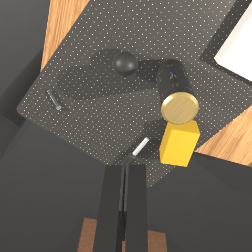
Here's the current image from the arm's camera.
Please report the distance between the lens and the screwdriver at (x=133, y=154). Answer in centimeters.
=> 57.0
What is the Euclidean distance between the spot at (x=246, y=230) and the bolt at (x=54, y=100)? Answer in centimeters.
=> 186.0
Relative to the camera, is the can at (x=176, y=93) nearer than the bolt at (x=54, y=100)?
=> Yes
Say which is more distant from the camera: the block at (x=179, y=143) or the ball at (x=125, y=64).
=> block
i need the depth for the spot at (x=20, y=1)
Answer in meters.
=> 1.062
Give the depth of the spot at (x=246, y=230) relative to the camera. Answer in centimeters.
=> 185.8
